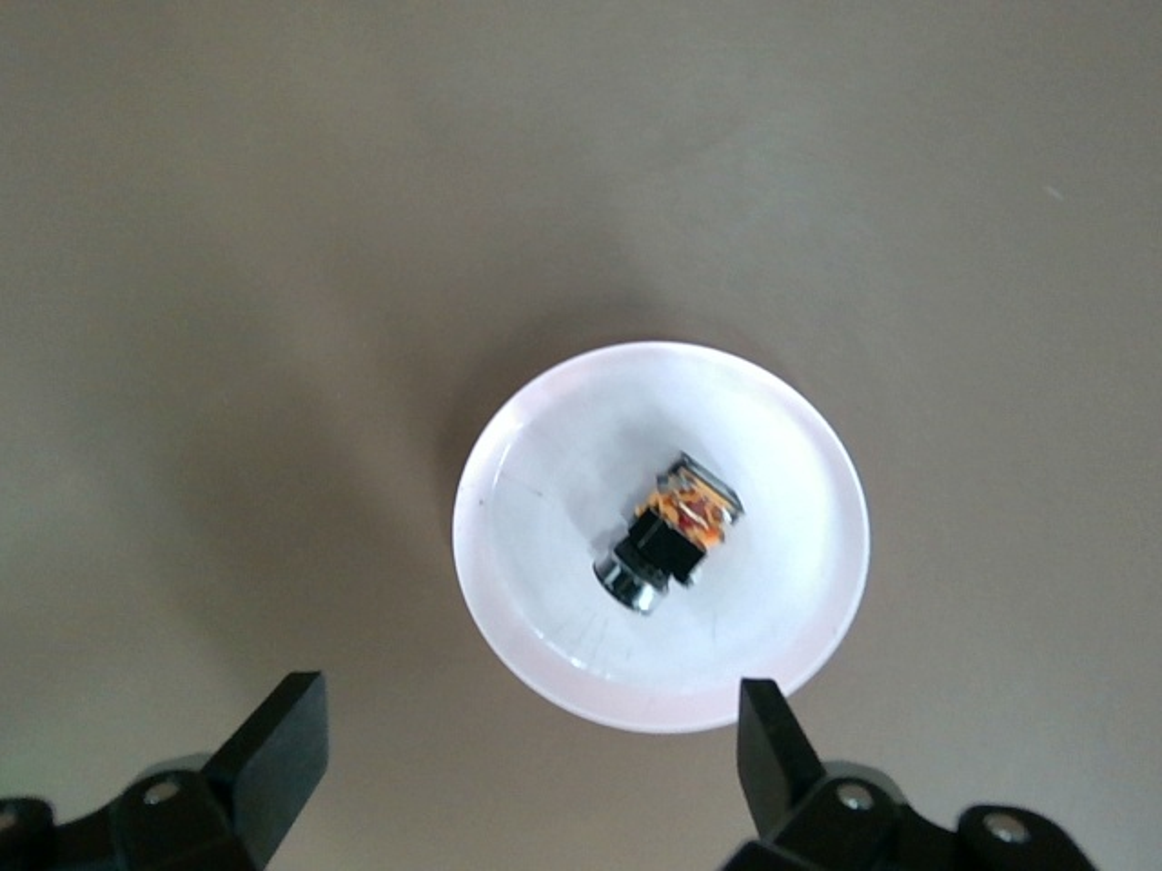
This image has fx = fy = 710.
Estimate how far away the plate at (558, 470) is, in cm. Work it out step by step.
Actual size ≈ 18.6 cm
Edge pixels: (480, 626), (842, 445)
Apparent size = sqrt((842 - 480)^2 + (626 - 445)^2) = 405 px
Distance = focal length * actual size / apparent size = 710 * 18.6 / 405 = 32.6 cm
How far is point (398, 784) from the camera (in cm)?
38.1
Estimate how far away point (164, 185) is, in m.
0.321
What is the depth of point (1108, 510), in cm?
31.0
